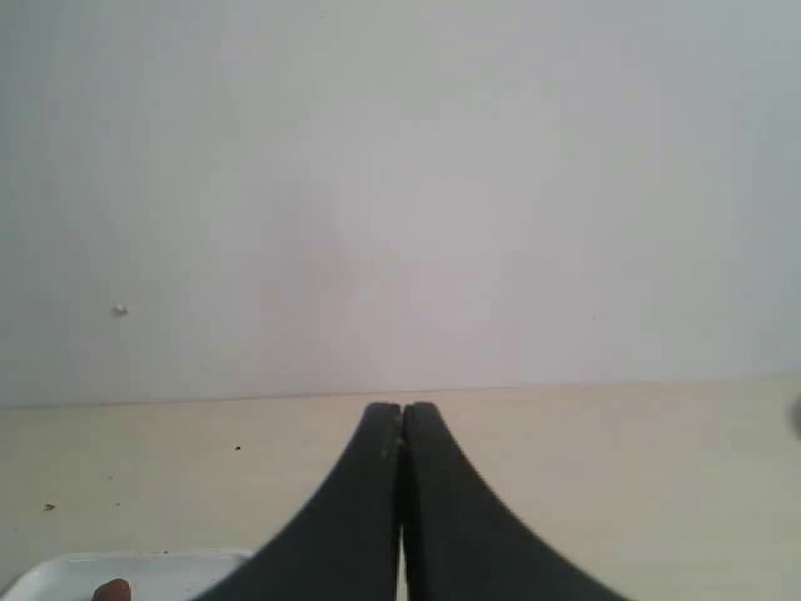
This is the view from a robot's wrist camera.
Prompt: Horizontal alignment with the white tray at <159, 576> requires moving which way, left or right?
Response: Left!

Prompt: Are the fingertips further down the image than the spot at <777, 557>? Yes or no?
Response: No

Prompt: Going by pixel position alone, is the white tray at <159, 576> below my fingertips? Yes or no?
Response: Yes

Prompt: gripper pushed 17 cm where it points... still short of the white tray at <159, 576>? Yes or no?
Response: yes

